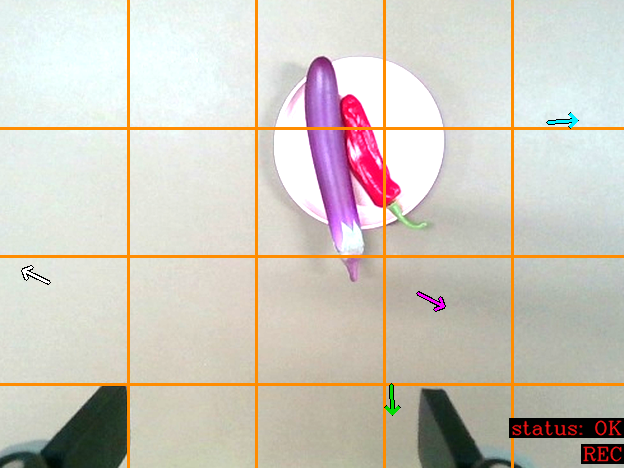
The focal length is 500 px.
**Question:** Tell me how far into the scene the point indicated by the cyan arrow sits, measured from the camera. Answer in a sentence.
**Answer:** Looking through the camera, the point indicated by the cyan arrow is about 60.6 cm away.

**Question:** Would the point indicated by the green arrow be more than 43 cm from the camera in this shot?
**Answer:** Yes.

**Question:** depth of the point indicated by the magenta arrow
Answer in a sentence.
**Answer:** The z-distance from the camera to the point indicated by the magenta arrow is 64.9 cm.

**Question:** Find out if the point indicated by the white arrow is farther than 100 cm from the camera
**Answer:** No.

